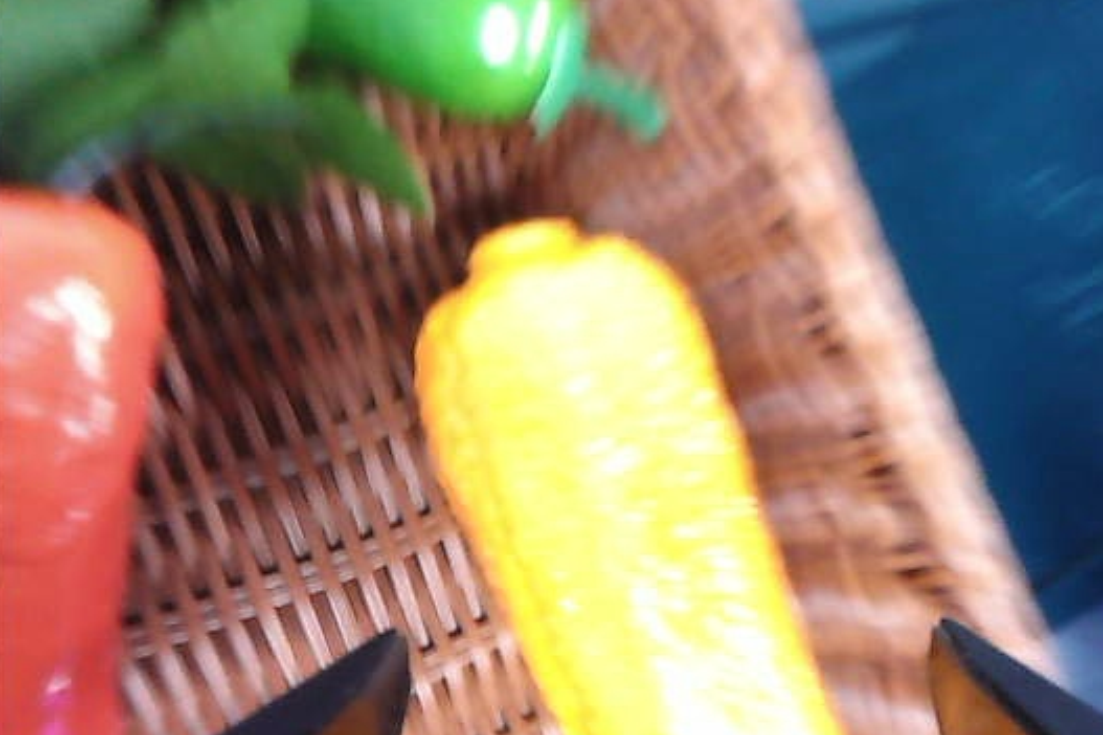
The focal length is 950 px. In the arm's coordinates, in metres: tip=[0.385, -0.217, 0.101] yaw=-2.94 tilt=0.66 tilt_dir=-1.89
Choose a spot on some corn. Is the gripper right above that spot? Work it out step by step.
Corn: pixel (635, 633)
Spot straight below the gripper: (626, 646)
Offset right in the image ≈ 0.001 m
Offset up in the image ≈ 0.002 m
Image right, in the arm's axes = (cos(yaw), sin(yaw)) = (cos(-2.94), sin(-2.94)) = (-0.980, -0.200)
Image up, in the arm's axes = (-sin(yaw), cos(yaw)) = (0.200, -0.980)
Move = offset right × image right + offset up × image up = 0.001 × (-0.980, -0.200) + 0.002 × (0.200, -0.980) = (-0.001, -0.002) m
Goal = tip + move = (0.385, -0.217) + (-0.001, -0.002) = (0.384, -0.219) m
Length of the move = √((-0.001)² + (-0.002)²) = 0.002 m
Lined up (within 0.02 m)? 0.002 < 0.02, so yes
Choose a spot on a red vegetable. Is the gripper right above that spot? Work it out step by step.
Red vegetable: pixel (51, 505)
Spot straight below the gripper: (626, 646)
Offset right in the image ≈ -0.078 m
Offset up in the image ≈ 0.020 m
Image right, in the arm's axes = (cos(yaw), sin(yaw)) = (cos(-2.94), sin(-2.94)) = (-0.980, -0.200)
Image up, in the arm's axes = (-sin(yaw), cos(yaw)) = (0.200, -0.980)
Move = offset right × image right + offset up × image up = -0.078 × (-0.980, -0.200) + 0.020 × (0.200, -0.980) = (0.080, -0.004) m
Goal = tip + move = (0.385, -0.217) + (0.080, -0.004) = (0.465, -0.221) m
Length of the move = √(0.080² + (-0.004)²) = 0.080 m
Lined up (within 0.02 m)? 0.080 ≥ 0.02, so no
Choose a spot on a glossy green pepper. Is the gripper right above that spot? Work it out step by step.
Glossy green pepper: pixel (417, 3)
Spot straight below the gripper: (626, 646)
Offset right in the image ≈ -0.034 m
Offset up in the image ≈ 0.101 m
Image right, in the arm's axes = (cos(yaw), sin(yaw)) = (cos(-2.94), sin(-2.94)) = (-0.980, -0.200)
Image up, in the arm's axes = (-sin(yaw), cos(yaw)) = (0.200, -0.980)
Move = offset right × image right + offset up × image up = -0.034 × (-0.980, -0.200) + 0.101 × (0.200, -0.980) = (0.054, -0.092) m
Goal = tip + move = (0.385, -0.217) + (0.054, -0.092) = (0.439, -0.309) m
Length of the move = √(0.054² + (-0.092)²) = 0.107 m
Lined up (within 0.02 m)? 0.107 ≥ 0.02, so no
